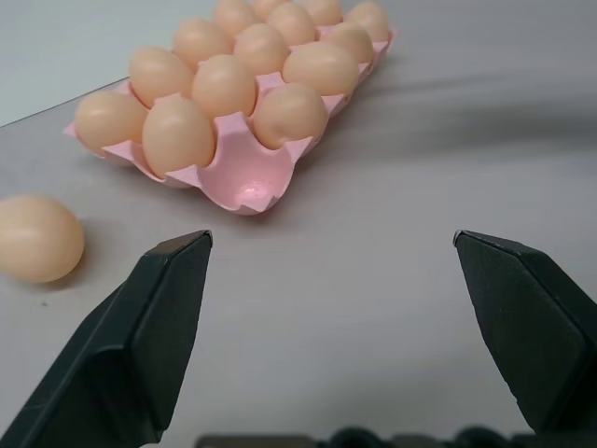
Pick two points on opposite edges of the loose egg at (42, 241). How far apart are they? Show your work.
True span: about 4.1 cm
Opposite edges: (42, 196), (42, 283)
Span in pixels = 283 - 196 = 87 px
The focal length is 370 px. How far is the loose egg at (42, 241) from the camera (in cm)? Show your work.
Depth = focal length * true span / span in pixels = 370 * 4.1 / 87 = 17.4 cm
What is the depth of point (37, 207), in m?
0.167
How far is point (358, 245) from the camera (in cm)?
19.6
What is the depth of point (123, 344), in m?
0.057
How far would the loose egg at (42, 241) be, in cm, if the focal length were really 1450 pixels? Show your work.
Depth = focal length * true span / span in pixels = 1450 * 4.1 / 87 = 68.3 cm
